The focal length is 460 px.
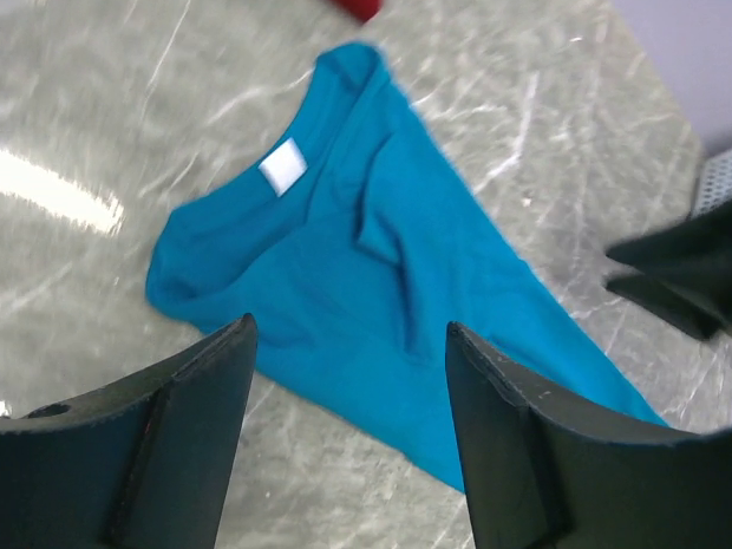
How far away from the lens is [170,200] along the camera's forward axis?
255 mm

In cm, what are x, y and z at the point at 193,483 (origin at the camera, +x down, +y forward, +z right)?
(4.5, 9.8, -3.7)

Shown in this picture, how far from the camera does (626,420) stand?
0.236 feet

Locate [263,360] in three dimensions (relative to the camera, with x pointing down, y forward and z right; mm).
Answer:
(52, 279, -62)

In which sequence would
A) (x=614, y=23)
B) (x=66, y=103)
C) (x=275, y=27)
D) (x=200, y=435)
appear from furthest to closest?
(x=614, y=23)
(x=275, y=27)
(x=66, y=103)
(x=200, y=435)

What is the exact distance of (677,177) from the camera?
0.621m

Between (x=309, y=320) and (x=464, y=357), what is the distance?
0.184m

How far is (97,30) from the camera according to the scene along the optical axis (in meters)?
0.235

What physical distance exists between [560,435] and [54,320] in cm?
24.1

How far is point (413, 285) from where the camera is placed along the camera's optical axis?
32.7 cm

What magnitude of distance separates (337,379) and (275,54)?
0.696 feet

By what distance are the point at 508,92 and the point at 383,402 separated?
0.297m

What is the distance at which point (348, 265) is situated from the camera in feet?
1.022

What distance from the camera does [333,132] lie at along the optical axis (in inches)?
12.14

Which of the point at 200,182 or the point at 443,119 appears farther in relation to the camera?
the point at 443,119

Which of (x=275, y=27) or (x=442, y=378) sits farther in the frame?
(x=442, y=378)

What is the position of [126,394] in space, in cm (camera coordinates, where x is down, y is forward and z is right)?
(2.2, 8.4, -4.4)

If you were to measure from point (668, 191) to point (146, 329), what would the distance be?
0.648 m

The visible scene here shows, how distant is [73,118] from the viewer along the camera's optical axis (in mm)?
229

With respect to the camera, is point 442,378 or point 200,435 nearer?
point 200,435

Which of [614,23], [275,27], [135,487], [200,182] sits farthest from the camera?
[614,23]

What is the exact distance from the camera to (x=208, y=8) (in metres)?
0.267

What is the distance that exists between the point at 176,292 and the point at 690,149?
2.328ft
